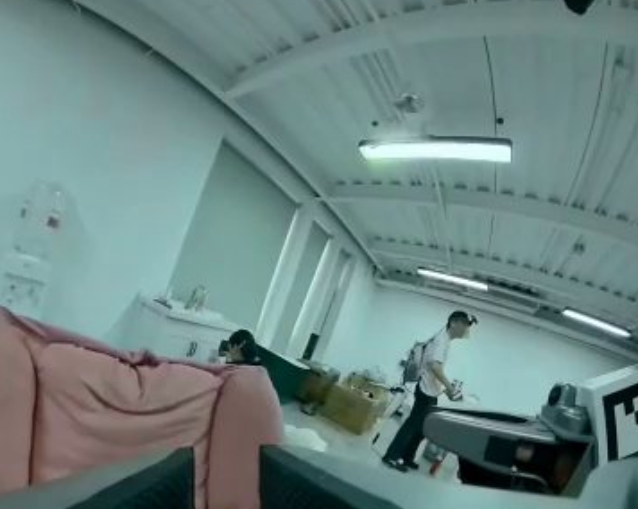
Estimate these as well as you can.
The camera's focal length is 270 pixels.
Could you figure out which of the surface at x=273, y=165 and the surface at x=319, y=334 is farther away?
the surface at x=319, y=334
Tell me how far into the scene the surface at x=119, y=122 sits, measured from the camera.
1.78 metres
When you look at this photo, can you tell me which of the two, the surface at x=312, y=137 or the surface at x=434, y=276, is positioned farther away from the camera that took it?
the surface at x=434, y=276
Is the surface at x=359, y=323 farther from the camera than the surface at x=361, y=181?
yes
